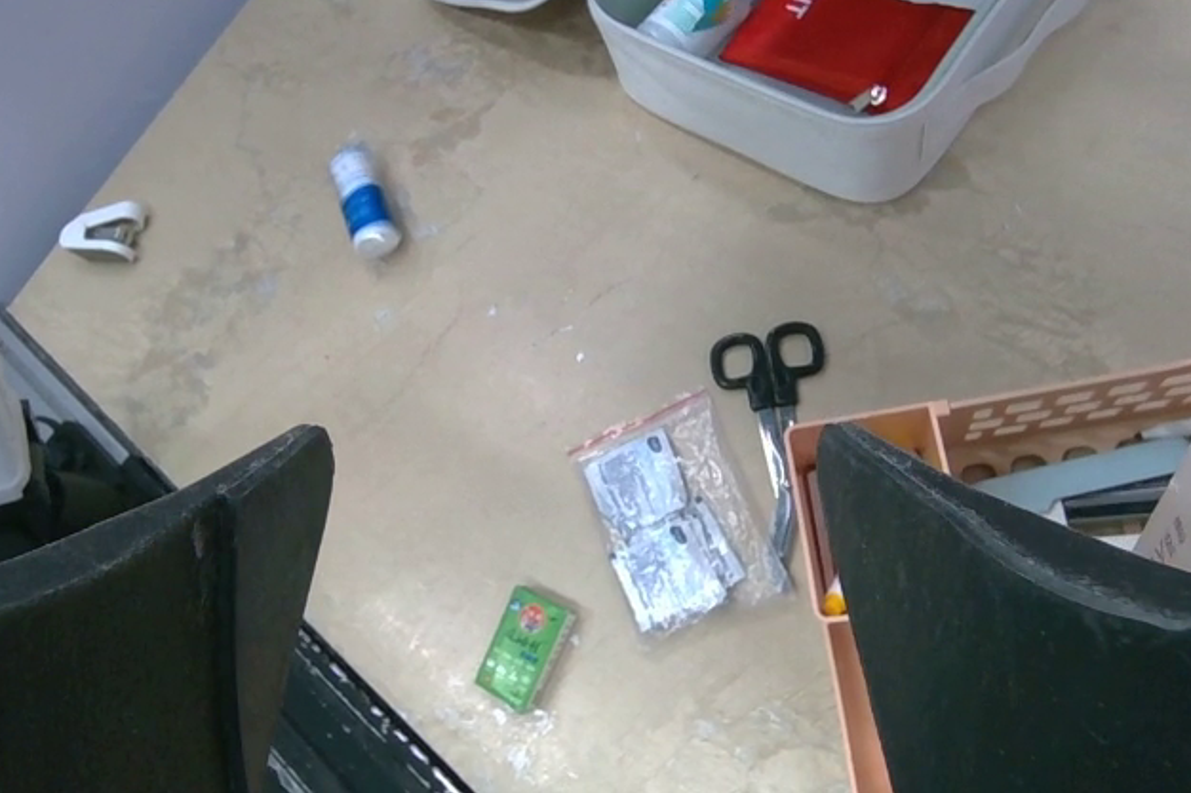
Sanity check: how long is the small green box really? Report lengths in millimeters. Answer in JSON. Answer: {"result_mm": 57}
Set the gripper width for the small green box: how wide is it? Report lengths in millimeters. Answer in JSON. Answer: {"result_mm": 37}
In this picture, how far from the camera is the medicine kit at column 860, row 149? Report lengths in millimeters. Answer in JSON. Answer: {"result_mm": 429}
